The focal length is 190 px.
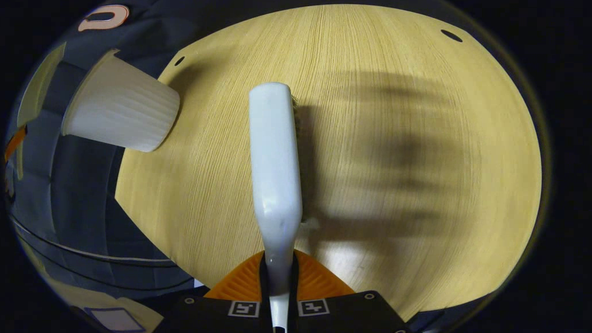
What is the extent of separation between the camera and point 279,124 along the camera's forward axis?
0.12m

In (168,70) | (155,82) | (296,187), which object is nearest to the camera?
(296,187)

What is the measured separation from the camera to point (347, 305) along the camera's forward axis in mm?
62

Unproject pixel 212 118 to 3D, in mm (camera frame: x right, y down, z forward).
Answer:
(-113, -79, 240)

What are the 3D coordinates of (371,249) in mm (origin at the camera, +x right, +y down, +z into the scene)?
(75, 85, 153)

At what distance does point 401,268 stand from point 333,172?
0.13 meters

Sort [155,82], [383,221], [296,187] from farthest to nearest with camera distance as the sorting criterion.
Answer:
[155,82], [383,221], [296,187]

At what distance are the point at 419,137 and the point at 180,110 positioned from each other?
352mm

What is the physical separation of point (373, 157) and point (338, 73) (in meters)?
0.12

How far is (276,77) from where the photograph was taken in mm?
224

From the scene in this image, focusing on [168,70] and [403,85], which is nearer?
[403,85]

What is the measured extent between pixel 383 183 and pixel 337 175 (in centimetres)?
4.5

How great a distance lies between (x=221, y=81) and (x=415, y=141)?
27.9 cm

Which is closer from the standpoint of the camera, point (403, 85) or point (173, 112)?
point (403, 85)

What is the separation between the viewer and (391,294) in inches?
5.23

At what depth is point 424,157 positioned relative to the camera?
15.8 cm

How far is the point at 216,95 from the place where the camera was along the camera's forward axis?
9.82 inches

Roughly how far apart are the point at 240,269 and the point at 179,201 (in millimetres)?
191

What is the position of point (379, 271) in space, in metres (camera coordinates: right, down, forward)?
(0.087, 0.111, 0.145)

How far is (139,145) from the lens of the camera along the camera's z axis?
242 millimetres

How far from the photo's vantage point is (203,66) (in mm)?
281

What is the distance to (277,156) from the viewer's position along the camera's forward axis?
111 mm

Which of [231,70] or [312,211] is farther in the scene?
[231,70]
